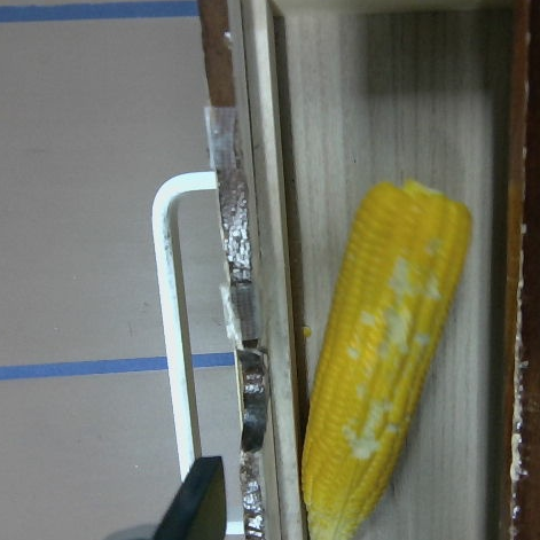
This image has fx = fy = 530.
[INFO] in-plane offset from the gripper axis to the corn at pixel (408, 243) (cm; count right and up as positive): [1, 6]
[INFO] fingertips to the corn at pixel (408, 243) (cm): 8
